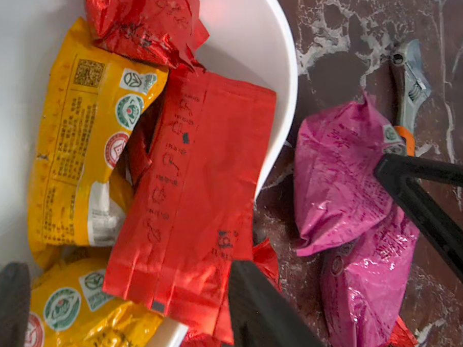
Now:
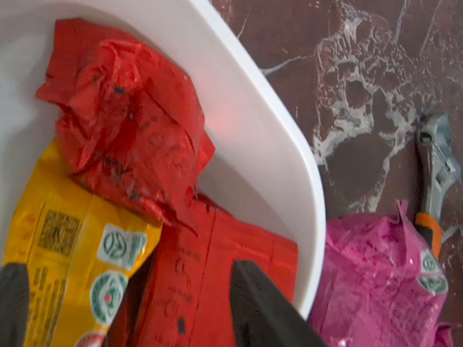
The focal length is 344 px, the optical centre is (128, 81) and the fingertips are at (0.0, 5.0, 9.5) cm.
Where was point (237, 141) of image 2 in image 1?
[226, 27]
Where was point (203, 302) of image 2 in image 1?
[201, 126]
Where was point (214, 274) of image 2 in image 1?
[210, 111]
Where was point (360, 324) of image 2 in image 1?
[336, 190]
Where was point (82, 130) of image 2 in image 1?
out of view
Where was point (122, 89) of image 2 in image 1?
out of view
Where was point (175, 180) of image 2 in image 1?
[177, 30]
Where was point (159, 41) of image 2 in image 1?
out of view
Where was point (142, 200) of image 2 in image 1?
[152, 47]
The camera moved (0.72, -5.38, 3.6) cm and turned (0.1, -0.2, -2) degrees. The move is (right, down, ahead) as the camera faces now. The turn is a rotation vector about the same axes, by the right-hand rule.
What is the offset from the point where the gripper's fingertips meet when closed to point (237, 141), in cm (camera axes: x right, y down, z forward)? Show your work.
Same point in image 1: (226, 27)
Lens distortion: small
Without the rotation = (226, 27) rotated by (-0.1, 0.2, 2) degrees = (229, 31)
Disparity in y = 31 - 141 = -110 px
Pixels from centre = 31 - 81 = -50 px
Depth = (focal length * move down - pixels from centre * move ahead) / disparity = (344 * (-5.38) - (-50) * 3.6) / (-110) = (-1850.72 - (-180)) / (-110) = -1670.72 / (-110) = 15.2 cm
Right of the camera: about 4.8 cm
Down from the camera: about 2.5 cm
Offset = (right, down, depth) - fingertips = (4.8, 2.5, 15.2) - (0.0, 5.0, 9.5) = (4.8, -2.5, 5.7) cm
Between the fingers? no
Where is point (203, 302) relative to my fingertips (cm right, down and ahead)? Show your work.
Same point in image 1: (201, 126)
Lens distortion: small
Without the rotation = (201, 126) rotated by (-0.1, 0.2, 2) degrees = (201, 129)
Disparity in y = 129 - 302 = -173 px
Pixels from centre = 129 - 81 = 48 px
Depth = (focal length * move down - pixels from centre * move ahead) / disparity = (344 * (-5.38) - 48 * 3.6) / (-173) = (-1850.72 - 172.8) / (-173) = -2023.52 / (-173) = 11.7 cm
Right of the camera: about 2.6 cm
Down from the camera: about 7.1 cm
Offset = (right, down, depth) - fingertips = (2.6, 7.1, 11.7) - (0.0, 5.0, 9.5) = (2.6, 2.1, 2.2) cm
Between the fingers? no
